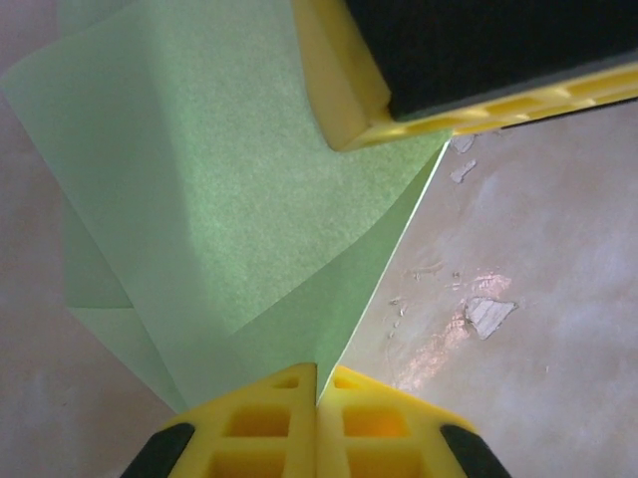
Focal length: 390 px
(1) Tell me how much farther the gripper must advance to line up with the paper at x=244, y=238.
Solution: Along the tool axis, the paper at x=244, y=238 sits beyond the tool tip by 4 cm.
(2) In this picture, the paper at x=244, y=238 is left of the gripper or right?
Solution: Horizontally, the paper at x=244, y=238 is offset from the gripper to the left.
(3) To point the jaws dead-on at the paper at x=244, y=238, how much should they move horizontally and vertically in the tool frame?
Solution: The alignment correction needed for the paper at x=244, y=238 in the gripper's own frame is 2 cm to the left and 2 cm up.
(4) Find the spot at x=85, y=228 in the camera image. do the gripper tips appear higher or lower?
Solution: The gripper tips are lower in the camera image.
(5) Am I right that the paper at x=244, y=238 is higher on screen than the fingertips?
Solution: Yes.
